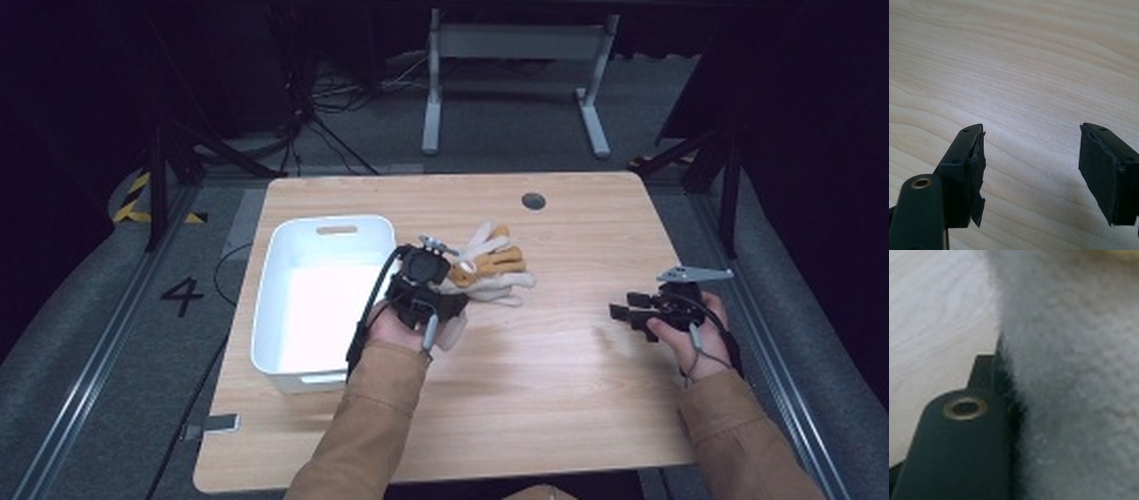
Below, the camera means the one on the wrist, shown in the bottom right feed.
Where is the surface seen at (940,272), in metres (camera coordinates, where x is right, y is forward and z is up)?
(-0.036, 0.256, 0.051)

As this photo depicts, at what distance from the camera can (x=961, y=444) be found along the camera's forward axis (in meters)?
0.073

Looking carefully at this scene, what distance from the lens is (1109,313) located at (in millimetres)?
57

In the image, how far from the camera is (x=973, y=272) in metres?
0.258

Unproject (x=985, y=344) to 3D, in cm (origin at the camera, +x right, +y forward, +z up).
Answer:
(-1.3, 24.8, 1.5)

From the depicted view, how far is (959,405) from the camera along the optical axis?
0.272ft

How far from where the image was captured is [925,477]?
6.7 centimetres

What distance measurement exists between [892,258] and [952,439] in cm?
20.0

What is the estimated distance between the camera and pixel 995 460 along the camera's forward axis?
0.070 m

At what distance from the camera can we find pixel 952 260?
0.849ft

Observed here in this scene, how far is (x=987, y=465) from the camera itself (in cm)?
6.9

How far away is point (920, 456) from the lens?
0.232 ft

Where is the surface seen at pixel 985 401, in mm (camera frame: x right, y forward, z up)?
(-4, 83, -4)
